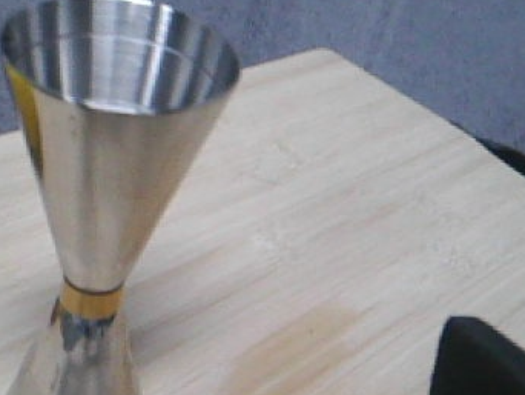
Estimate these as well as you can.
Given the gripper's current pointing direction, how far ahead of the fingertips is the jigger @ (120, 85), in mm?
60 millimeters
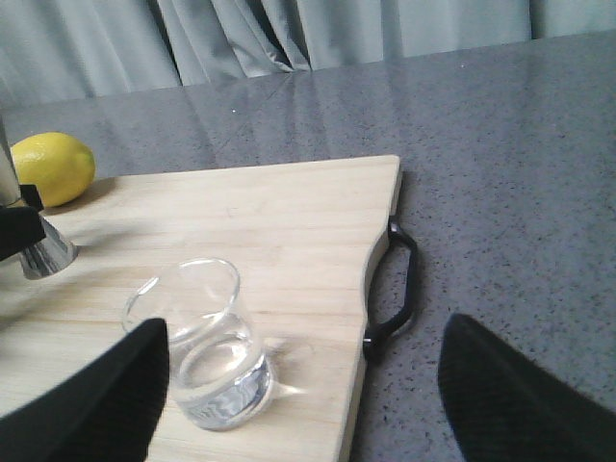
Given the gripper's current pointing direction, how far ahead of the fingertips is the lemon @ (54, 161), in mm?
302 millimeters
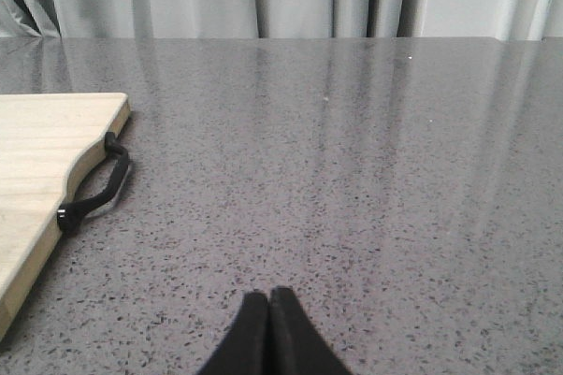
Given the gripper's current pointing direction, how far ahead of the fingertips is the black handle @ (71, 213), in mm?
132 millimeters
